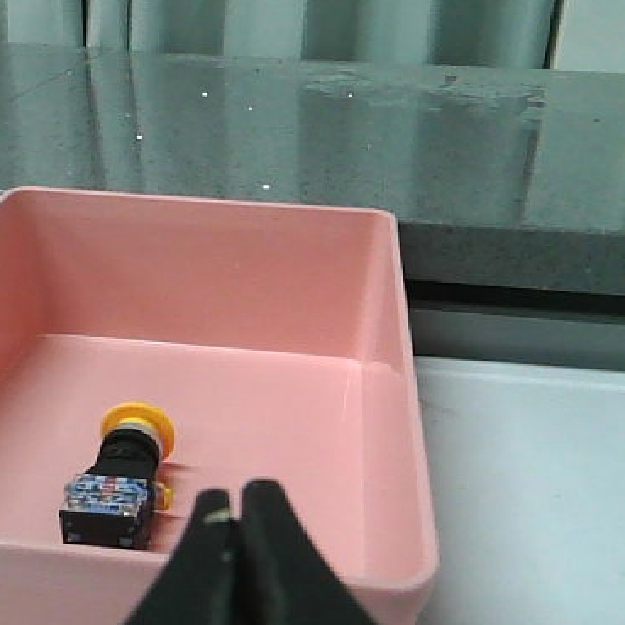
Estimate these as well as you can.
| left/right shift for the button at (117, 480) | 2 in to the left |
| the pink bin at (409, 359) depth along approach from the gripper tips | 8 in |
| the pink bin at (409, 359) sideways correction | 3 in to the right |
| forward distance from the gripper tips along the gripper's pointing direction to the button at (117, 480) | 8 in |
